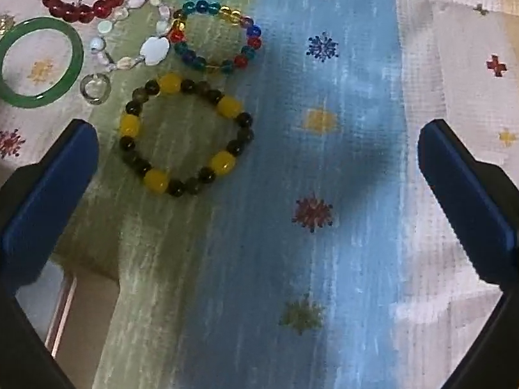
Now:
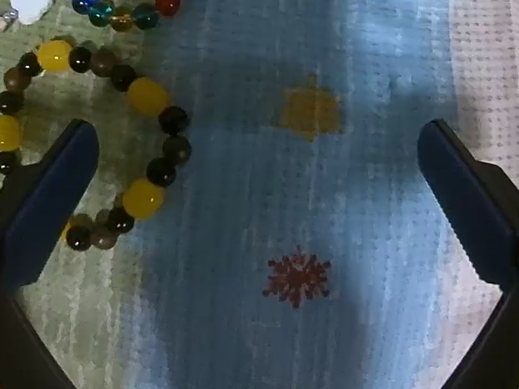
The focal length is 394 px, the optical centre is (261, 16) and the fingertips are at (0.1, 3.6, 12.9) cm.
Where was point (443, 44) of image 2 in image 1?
[397, 93]
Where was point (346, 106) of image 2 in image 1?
[340, 120]
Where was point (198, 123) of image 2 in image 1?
[257, 124]
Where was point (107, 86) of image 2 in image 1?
[203, 101]
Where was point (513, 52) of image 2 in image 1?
[443, 98]
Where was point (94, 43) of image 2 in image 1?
[194, 79]
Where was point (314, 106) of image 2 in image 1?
[322, 118]
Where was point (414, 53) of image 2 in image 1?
[379, 97]
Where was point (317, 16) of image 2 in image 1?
[324, 75]
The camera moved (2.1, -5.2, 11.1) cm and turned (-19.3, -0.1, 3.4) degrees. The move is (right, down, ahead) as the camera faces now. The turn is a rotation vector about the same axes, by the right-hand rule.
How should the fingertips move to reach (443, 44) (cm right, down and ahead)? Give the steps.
Match in image 1: (397, 93)
Lens distortion: significant, but it mostly cancels in the depth
Without the rotation = (397, 93) rotated by (19.3, 0.1, -3.4) degrees = (397, -49)
Shift in y = -49 − 44 = -93 px
Pixels from centre = -49 − 16 = -65 px
Depth = (focal length × move down − pixels from centre × move ahead) ÷ shift = (394 × (-5.2) − (-65) × 11.1) ÷ (-93) = (-2048.8 − (-721.5)) ÷ (-93) = -1327.3 ÷ (-93) = 14.3 cm
Right of the camera ≈ 7.2 cm
Down from the camera ≈ 1.1 cm
From the fingertips = (right, down, depth) − fingertips = (7.2, 1.1, 14.3) − (0.1, 3.6, 12.9) = (7.1, -2.5, 1.4) cm
Would closing now pinch that exact spot? no
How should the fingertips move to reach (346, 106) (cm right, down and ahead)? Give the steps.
Match in image 1: (340, 120)
Lens distortion: small
Without the rotation = (340, 120) rotated by (19.3, 0.1, -3.4) degrees = (340, -20)
Shift in y = -20 − 106 = -126 px
Pixels from centre = -20 − 16 = -36 px
Depth = (focal length × move down − pixels from centre × move ahead) ÷ shift = (394 × (-5.2) − (-36) × 11.1) ÷ (-126) = (-2048.8 − (-399.6)) ÷ (-126) = -1649.2 ÷ (-126) = 13.1 cm
Right of the camera = (x − centre x) × depth ÷ focal length = (346 − 261) × 13.1 ÷ 394 = 2.8 cm
Down from the camera = (y − centre y) × depth ÷ focal length = (106 − 16) × 13.1 ÷ 394 = 3.0 cm
From the fingertips = (right, down, depth) − fingertips = (2.8, 3.0, 13.1) − (0.1, 3.6, 12.9) = (2.7, -0.6, 0.2) cm
Would closing now pinch that exact spot? maybe
